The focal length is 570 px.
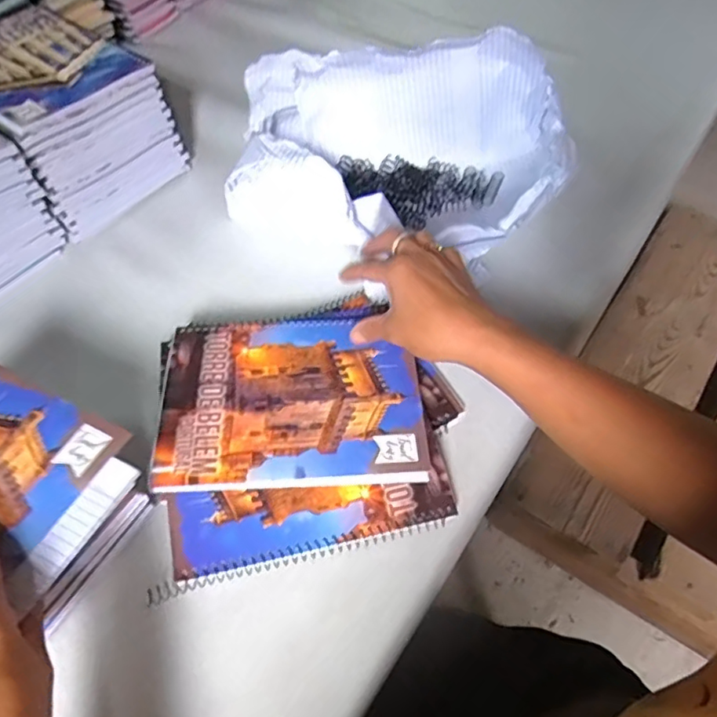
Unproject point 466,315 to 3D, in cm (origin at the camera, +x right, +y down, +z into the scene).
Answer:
(7.2, -2.8, 38.3)

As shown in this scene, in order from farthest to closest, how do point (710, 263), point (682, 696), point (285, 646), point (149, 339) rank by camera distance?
1. point (710, 263)
2. point (149, 339)
3. point (285, 646)
4. point (682, 696)

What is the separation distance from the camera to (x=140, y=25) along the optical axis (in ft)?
2.609

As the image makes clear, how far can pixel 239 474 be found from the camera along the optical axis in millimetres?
396

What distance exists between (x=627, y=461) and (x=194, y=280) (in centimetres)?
40.4

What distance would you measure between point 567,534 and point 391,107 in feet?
2.680

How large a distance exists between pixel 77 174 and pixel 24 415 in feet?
0.954

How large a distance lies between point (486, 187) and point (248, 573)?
1.457ft

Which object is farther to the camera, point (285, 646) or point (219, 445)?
point (219, 445)

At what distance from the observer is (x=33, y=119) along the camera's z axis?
0.502 m

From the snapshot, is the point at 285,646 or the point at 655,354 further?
the point at 655,354

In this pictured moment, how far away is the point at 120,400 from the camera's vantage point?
46.8cm

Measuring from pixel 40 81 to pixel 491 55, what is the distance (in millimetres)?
431

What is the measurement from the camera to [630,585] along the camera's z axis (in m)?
1.032

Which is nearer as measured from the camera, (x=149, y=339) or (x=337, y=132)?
(x=149, y=339)

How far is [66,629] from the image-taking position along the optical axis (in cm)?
36.0

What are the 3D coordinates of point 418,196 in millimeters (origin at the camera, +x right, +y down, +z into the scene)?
(62, -167, 593)

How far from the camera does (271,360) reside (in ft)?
1.488

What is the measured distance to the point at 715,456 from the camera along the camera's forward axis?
34.6 cm

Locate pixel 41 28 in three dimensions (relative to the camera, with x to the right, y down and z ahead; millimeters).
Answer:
(-331, -345, 596)

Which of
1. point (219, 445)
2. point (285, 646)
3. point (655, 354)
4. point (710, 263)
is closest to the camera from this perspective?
point (285, 646)

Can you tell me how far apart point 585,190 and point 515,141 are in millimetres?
101

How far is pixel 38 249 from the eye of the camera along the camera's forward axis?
549mm
